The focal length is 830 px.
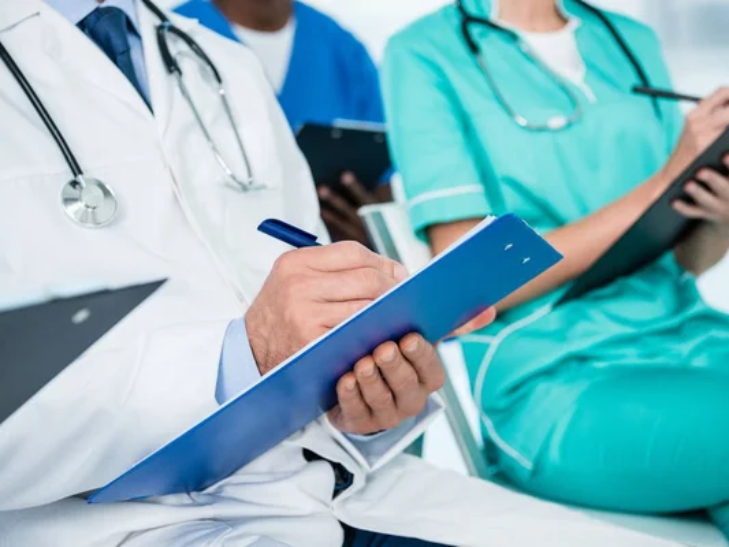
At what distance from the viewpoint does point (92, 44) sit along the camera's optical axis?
84cm

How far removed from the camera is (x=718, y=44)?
2933mm

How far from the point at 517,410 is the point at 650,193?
31 cm

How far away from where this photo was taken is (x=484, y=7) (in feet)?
4.00

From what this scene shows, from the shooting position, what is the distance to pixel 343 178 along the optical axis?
5.01 feet

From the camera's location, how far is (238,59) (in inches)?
40.0

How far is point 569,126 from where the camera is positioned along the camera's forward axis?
44.3 inches

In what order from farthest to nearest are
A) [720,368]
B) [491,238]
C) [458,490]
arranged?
[720,368]
[458,490]
[491,238]

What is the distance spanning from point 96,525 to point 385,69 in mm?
746

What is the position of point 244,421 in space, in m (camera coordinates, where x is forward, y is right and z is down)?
(0.61, -0.09, 0.11)

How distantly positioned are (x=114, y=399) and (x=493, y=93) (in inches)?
27.3

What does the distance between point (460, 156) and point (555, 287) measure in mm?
208

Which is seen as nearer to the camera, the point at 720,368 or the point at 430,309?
the point at 430,309

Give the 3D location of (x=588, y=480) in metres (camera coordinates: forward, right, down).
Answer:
(0.93, 0.25, 0.23)

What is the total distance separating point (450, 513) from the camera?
76cm

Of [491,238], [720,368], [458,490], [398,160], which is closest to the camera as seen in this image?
[491,238]

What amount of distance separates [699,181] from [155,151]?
62 cm

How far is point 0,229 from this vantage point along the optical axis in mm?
704

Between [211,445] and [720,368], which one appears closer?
[211,445]

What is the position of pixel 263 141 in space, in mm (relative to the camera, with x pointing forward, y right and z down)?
(934, -113, -148)

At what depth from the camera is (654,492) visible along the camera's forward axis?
0.90 meters

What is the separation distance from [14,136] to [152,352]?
9.8 inches

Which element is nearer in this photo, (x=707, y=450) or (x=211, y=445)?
(x=211, y=445)
